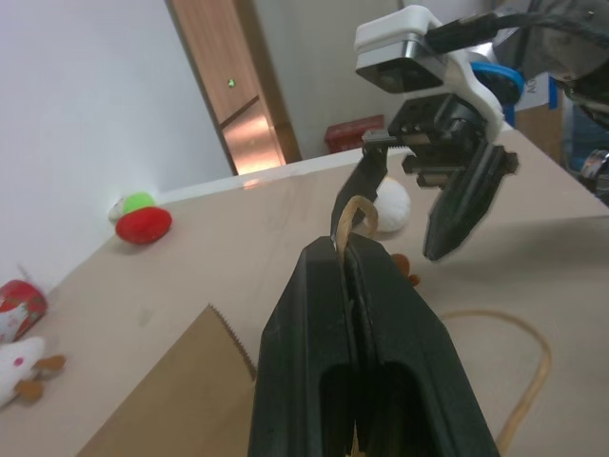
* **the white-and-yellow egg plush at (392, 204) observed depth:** 0.472 meters.
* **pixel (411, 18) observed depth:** 0.176 meters.
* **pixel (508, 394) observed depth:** 0.250 meters.
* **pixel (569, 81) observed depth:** 0.266 meters.
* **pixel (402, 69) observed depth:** 0.189 meters.
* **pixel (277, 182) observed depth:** 0.776 meters.
